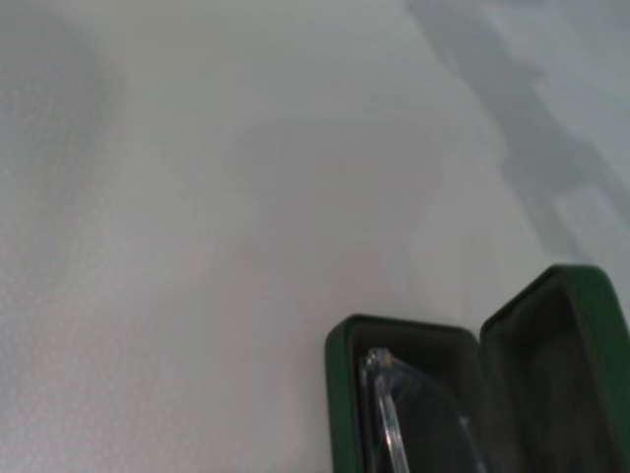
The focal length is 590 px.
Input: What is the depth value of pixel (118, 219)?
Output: about 8.4 inches
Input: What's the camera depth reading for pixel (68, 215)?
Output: about 8.1 inches
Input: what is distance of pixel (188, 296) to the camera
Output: about 8.4 inches
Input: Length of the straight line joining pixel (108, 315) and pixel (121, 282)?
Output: about 0.5 inches
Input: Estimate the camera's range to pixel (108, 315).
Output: about 7.7 inches
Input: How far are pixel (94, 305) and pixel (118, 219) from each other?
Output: about 1.4 inches
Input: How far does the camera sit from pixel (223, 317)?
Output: about 8.5 inches
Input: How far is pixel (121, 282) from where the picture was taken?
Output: about 8.0 inches
